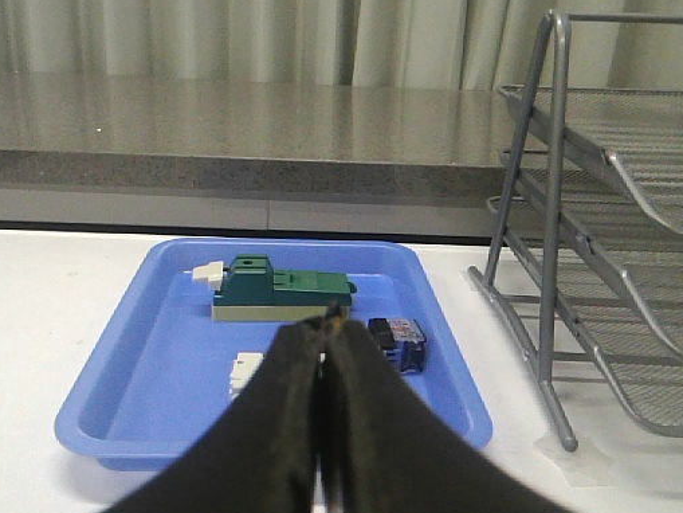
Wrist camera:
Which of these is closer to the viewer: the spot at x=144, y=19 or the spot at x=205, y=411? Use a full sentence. Comparing the spot at x=144, y=19 and the spot at x=205, y=411, the smaller distance from the camera belongs to the spot at x=205, y=411.
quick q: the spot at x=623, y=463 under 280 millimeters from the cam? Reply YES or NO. NO
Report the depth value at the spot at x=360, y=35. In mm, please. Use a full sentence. Judging by eye, the spot at x=360, y=35 is 1239 millimeters from the camera.
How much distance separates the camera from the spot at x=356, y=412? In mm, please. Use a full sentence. The range from the camera to the spot at x=356, y=412 is 86 millimeters.
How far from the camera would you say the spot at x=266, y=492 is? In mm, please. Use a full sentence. The camera is separated from the spot at x=266, y=492 by 69 millimeters.
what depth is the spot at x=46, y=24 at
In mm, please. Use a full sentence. From the viewpoint of this photo, the spot at x=46, y=24 is 1233 millimeters away.
